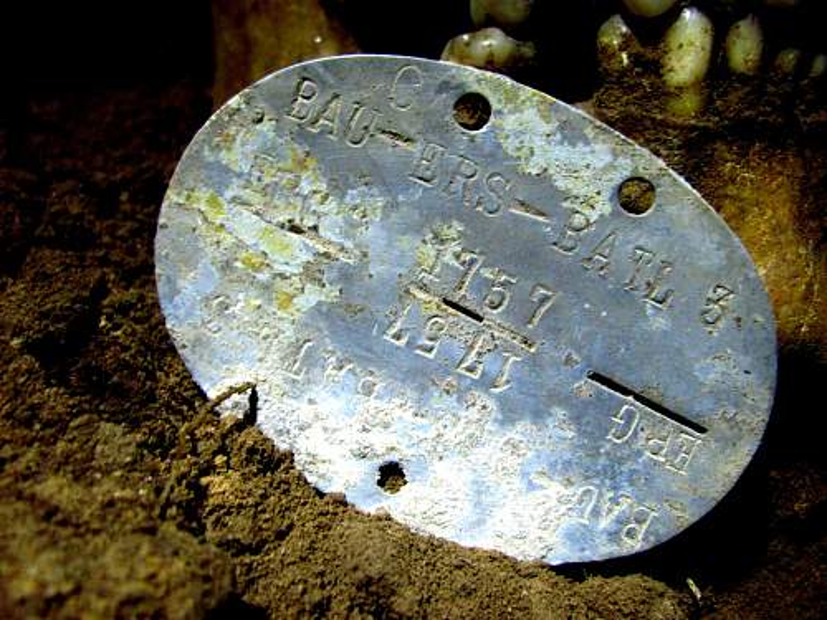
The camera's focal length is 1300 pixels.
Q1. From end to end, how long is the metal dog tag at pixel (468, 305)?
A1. 0.07 meters

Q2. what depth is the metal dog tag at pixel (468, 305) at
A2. 0.14 meters

